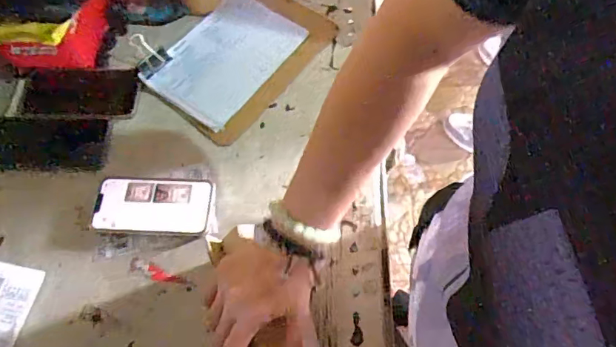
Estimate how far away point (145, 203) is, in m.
0.594
